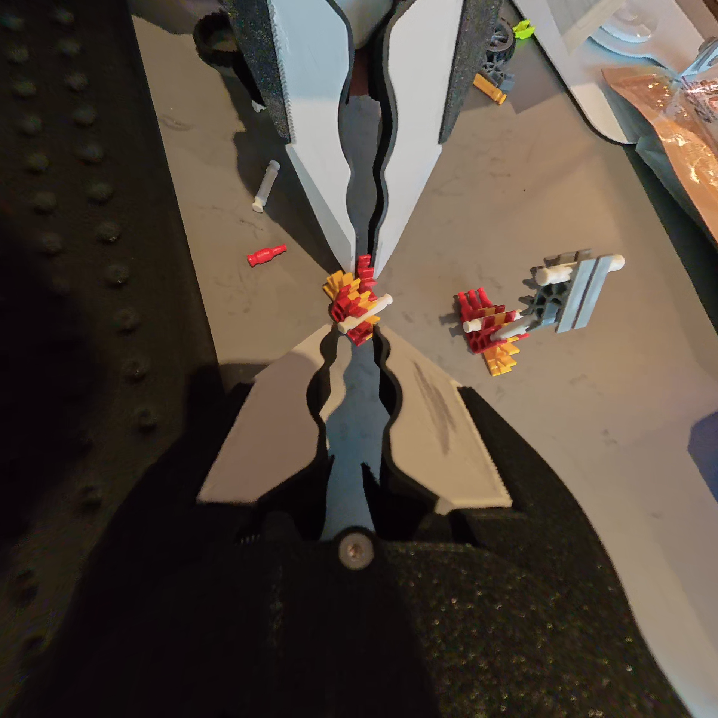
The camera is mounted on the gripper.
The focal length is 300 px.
Question: how much behind the loose red rod @ (266, 254) is the orange rod @ (489, 87)
A. 54 millimeters
B. 15 millimeters
C. 28 millimeters
D. 8 millimeters
Answer: A

Question: What distance separates the black studded mat @ (77, 233) from the camera?
A. 87 millimeters
B. 135 millimeters
C. 326 millimeters
D. 209 millimeters
Answer: B

Question: What's the camera depth reading for the point at (235, 372)?
A. 151 millimeters
B. 218 millimeters
Answer: A

